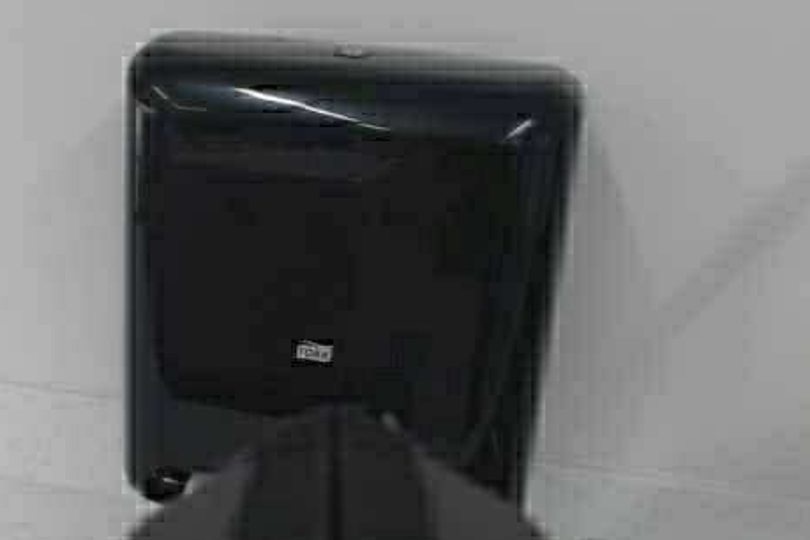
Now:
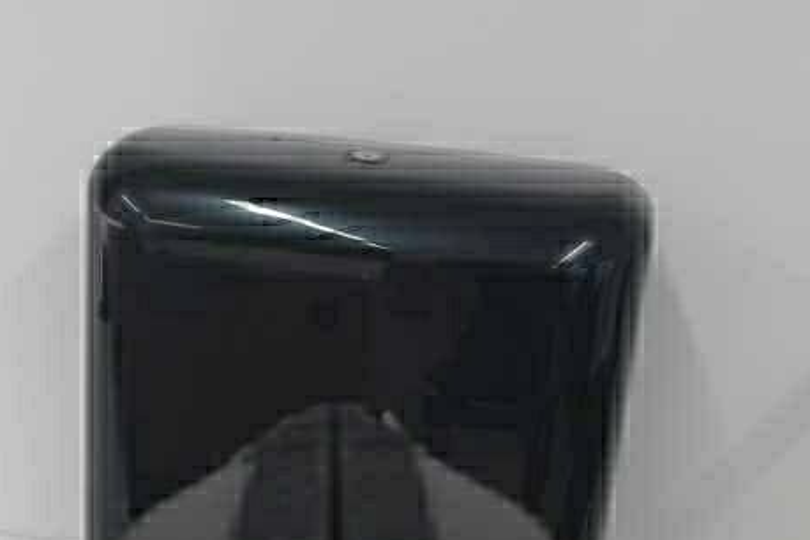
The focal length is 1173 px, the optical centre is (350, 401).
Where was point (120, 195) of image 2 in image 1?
[151, 85]
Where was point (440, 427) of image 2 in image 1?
[411, 275]
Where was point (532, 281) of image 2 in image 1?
[485, 155]
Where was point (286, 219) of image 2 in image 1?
[289, 105]
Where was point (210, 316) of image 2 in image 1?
[226, 186]
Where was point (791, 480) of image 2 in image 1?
[706, 332]
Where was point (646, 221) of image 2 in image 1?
[576, 104]
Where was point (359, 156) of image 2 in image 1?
[346, 52]
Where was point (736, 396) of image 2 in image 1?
[661, 261]
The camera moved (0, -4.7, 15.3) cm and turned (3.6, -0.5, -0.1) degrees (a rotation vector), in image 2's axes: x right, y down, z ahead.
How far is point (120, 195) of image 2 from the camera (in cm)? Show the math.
Match in image 1: (151, 85)
Lens distortion: small
Without the rotation = (151, 85) rotated by (-3.6, 0.5, 0.1) degrees = (165, 163)
Shift in x = 165 - 120 = 45 px
Pixels from centre = 165 - 350 = -185 px
Depth = (focal length · move right - pixels from centre · move ahead) / shift = (1173 · 0 - (-185) · 15.3) / 45 = (0 - (-2830.5)) / 45 = 2830.5 / 45 = 62.9 cm
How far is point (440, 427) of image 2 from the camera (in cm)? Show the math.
Match in image 1: (411, 275)
Lens distortion: small
Without the rotation = (411, 275) rotated by (-3.6, 0.5, 0.1) degrees = (421, 349)
Shift in y = 349 - 427 = -78 px
Pixels from centre = 349 - 401 = -52 px
Depth = (focal length · move down - pixels from centre · move ahead) / shift = (1173 · (-4.7) - (-52) · 15.3) / (-78) = (-5513.1 - (-795.6)) / (-78) = -4717.5 / (-78) = 60.5 cm
